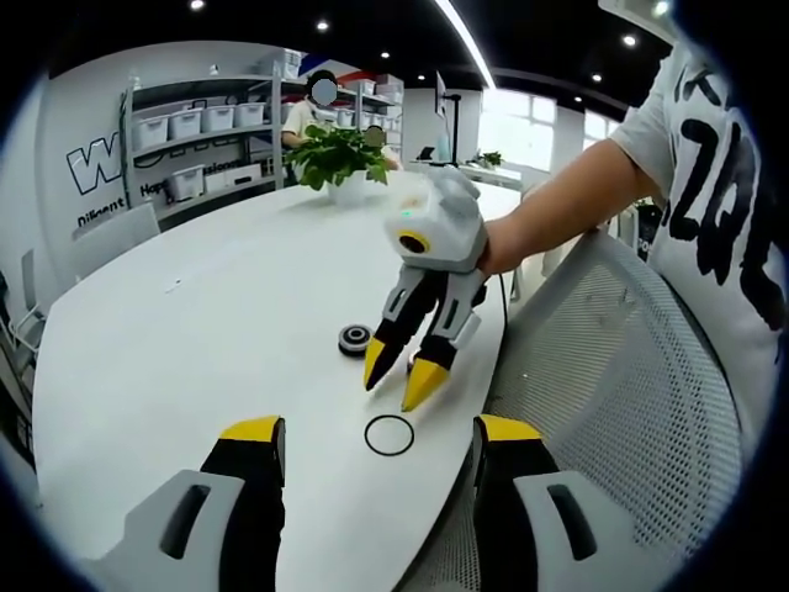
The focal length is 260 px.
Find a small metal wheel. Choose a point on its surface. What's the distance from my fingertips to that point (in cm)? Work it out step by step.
Where the fingertips would meet: at (397, 422), depth ~ 11.6 cm
Small metal wheel: at (354, 338), depth ~ 29.0 cm
Forward = object depth - fingertip depth = 29.0 - 11.6 = 17.4 cm
Right of the fingertips ~ -4.3 cm
Down from the fingertips ~ -1.6 cm
Total distance = sqrt(forward**2 + right**2 + down**2) = sqrt(17.4**2 + (-4.3)**2 + (-1.6)**2) = 18.0 cm
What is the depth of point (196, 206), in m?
1.94
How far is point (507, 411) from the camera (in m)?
0.25
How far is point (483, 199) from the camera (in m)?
1.14
